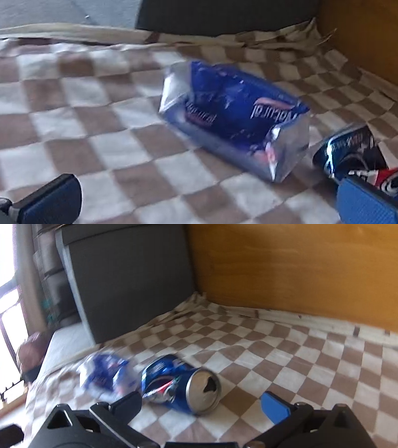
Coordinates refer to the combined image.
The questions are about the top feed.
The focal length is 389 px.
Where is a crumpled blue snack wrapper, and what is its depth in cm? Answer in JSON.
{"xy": [236, 122], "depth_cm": 33.5}
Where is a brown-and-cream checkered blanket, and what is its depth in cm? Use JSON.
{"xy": [117, 125], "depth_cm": 31.6}
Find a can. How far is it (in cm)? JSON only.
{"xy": [362, 158], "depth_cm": 31.5}
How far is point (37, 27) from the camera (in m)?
0.395
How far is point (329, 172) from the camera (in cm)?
30.3
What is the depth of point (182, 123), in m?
0.329
